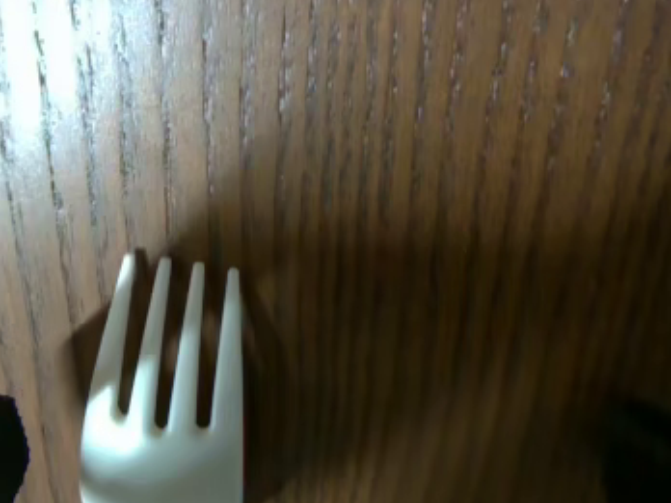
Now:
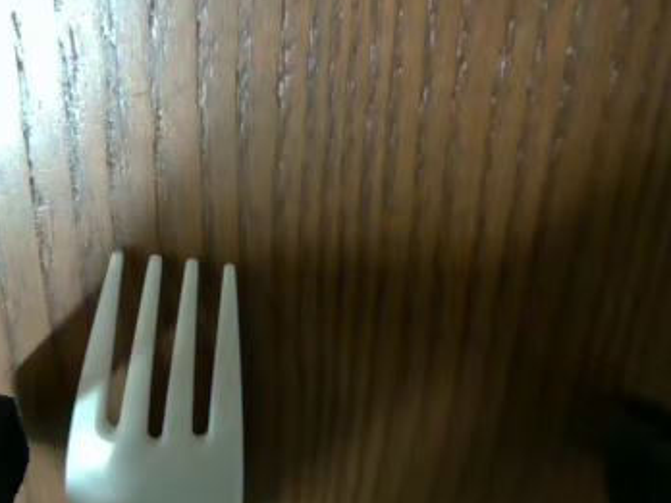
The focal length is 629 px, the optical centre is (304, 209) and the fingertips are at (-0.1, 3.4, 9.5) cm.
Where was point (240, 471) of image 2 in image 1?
[240, 465]
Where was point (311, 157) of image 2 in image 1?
[310, 169]
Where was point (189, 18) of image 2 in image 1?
[196, 38]
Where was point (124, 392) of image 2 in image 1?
[133, 386]
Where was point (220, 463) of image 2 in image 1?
[221, 457]
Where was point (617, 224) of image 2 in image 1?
[611, 244]
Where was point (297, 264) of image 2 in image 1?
[298, 269]
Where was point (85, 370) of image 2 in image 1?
[99, 364]
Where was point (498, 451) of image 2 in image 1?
[492, 452]
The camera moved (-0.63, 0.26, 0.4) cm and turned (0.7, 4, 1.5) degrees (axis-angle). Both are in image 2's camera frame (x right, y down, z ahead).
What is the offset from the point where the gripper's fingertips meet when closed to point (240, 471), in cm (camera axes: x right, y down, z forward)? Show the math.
Same point in image 1: (240, 465)
Lens distortion: small
With the camera's turn undone = (240, 465) rotated by (-0.7, -4, -1.5) degrees = (202, 479)
Shift in x = 202 - 240 = -38 px
Pixels from centre = 202 - 304 = -102 px
Depth = (focal length × move right - pixels from centre × move ahead) / shift = (629 × (-0.63) - (-102) × 0.4) / (-38) = (-396.27 - (-40.8)) / (-38) = -355.47 / (-38) = 9.4 cm
Right of the camera = (x - centre x) × depth / focal length = (240 - 304) × 9.4 / 629 = -1.0 cm
Down from the camera = (y - centre y) × depth / focal length = (471 - 209) × 9.4 / 629 = 3.9 cm
From the fingertips = (right, down, depth) - fingertips = (-1.0, 3.9, 9.4) - (-0.1, 3.4, 9.5) = (-0.9, 0.5, -0.1) cm
Between the fingers? yes
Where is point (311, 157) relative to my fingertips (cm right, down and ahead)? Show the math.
Same point in image 1: (310, 169)
Lens distortion: small
With the camera's turn undone = (310, 169) rotated by (-0.7, -4, -1.5) degrees = (265, 177)
Shift in x = 265 - 311 = -46 px
Pixels from centre = 265 - 304 = -39 px
Depth = (focal length × move right - pixels from centre × move ahead) / shift = (629 × (-0.63) - (-39) × 0.4) / (-46) = (-396.27 - (-15.6)) / (-46) = -380.67 / (-46) = 8.3 cm
Right of the camera = (x - centre x) × depth / focal length = (311 - 304) × 8.3 / 629 = 0.1 cm
Down from the camera = (y - centre y) × depth / focal length = (157 - 209) × 8.3 / 629 = -0.7 cm
From the fingertips = (right, down, depth) - fingertips = (0.1, -0.7, 8.3) - (-0.1, 3.4, 9.5) = (0.2, -4.1, -1.2) cm
Between the fingers? no
